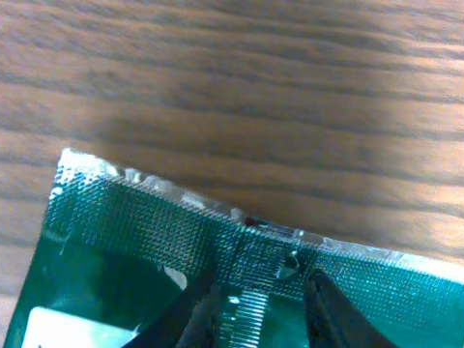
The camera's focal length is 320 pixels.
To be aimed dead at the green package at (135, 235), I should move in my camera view up.
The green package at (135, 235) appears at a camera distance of 0.091 metres.
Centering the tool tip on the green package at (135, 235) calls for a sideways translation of 0.035 metres to the left.
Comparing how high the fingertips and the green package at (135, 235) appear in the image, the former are lower.
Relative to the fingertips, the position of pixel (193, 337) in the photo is lower.
